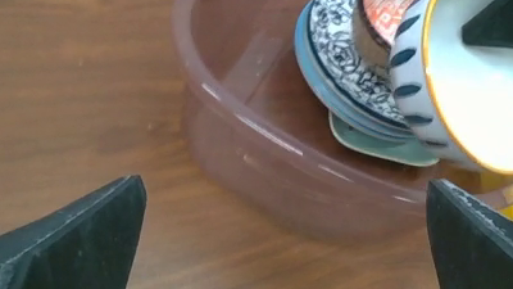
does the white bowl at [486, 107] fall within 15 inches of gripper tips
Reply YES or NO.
YES.
